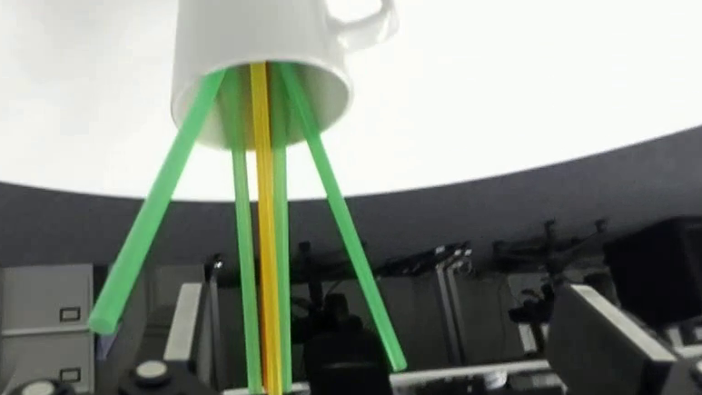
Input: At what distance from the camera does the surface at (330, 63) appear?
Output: 27.4 cm
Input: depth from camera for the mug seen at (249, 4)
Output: 27.8 cm
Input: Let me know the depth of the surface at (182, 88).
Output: 27.6 cm
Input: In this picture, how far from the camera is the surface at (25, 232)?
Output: 252.0 cm
